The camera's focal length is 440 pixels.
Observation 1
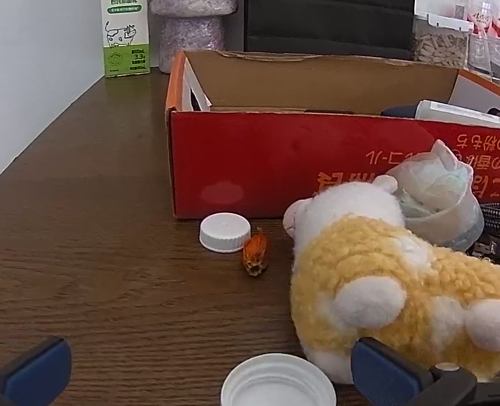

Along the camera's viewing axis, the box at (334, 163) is 25.9cm out.
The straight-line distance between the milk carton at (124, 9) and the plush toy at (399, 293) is 60.5cm.
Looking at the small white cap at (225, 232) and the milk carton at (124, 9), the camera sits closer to the small white cap.
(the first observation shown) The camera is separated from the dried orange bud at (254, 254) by 22.7cm.
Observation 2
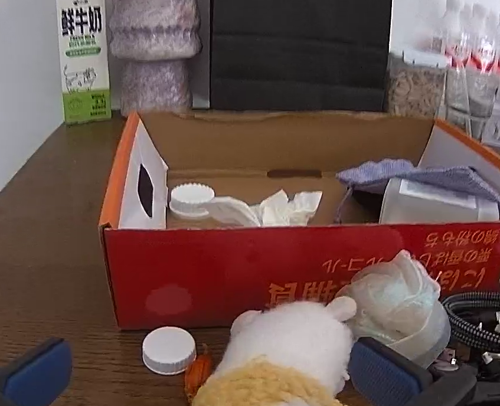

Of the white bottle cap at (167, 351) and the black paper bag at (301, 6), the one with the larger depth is the black paper bag.
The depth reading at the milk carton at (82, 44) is 56.7cm.
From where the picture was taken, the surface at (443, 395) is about 8.1cm away.
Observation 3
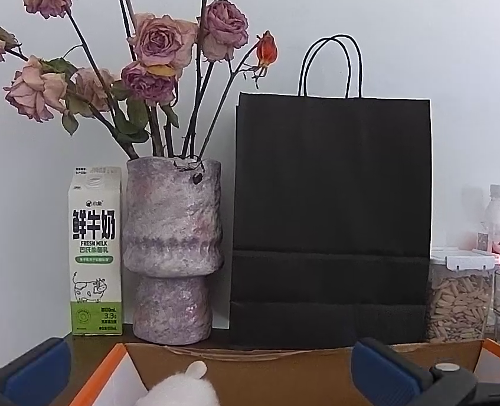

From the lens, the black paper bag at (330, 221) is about 53.6cm away.
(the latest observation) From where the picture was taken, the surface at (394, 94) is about 63.6cm away.
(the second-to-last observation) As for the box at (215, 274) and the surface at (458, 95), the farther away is the surface at (458, 95).
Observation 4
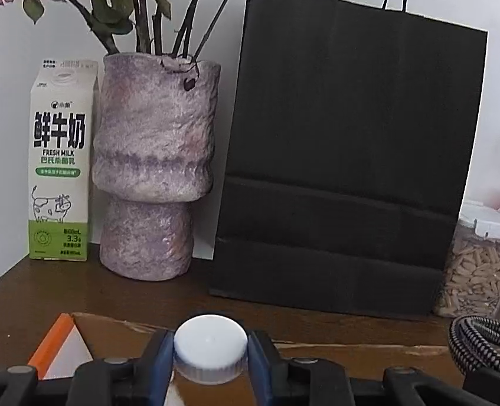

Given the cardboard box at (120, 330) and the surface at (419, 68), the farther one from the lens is the surface at (419, 68).
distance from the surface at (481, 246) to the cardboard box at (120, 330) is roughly 39.4cm
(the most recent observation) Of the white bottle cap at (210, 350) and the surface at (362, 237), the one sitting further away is the surface at (362, 237).
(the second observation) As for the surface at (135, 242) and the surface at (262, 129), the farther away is the surface at (262, 129).
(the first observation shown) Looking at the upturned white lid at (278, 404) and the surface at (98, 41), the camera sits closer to the upturned white lid at (278, 404).
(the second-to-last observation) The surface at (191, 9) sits 64.1cm from the camera.
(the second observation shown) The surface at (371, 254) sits 23.9cm from the camera.
